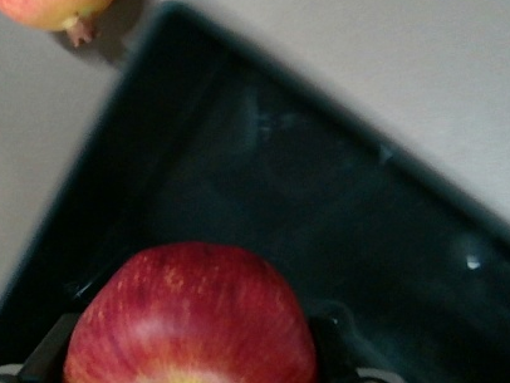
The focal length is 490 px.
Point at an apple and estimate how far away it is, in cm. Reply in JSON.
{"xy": [191, 368], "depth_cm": 11.4}
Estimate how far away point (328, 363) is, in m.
0.13
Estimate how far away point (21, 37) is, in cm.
31.9
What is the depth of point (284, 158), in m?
0.32
